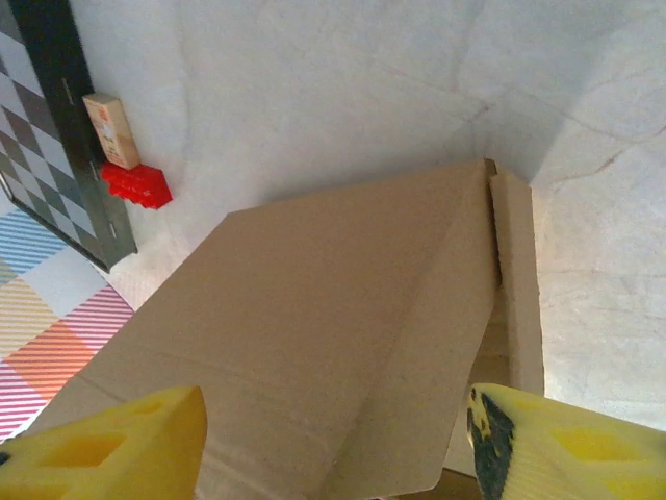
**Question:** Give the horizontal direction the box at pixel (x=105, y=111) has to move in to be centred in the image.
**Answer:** right

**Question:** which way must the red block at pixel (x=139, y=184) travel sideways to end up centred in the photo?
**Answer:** right

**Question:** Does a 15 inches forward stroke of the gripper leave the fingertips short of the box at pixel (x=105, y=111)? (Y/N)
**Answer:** N

